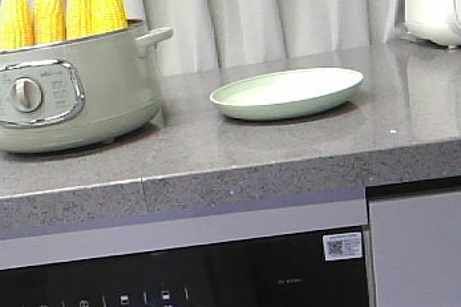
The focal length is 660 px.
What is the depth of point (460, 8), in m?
1.003
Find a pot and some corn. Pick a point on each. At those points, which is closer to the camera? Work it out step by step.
Pot: pixel (75, 93), depth ≈ 76.7 cm
Corn: pixel (13, 15), depth ≈ 89.3 cm
Comparison: 76.7 < 89.3
Closer to the camera: pot
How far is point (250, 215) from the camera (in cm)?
69.6
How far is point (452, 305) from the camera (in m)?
0.716
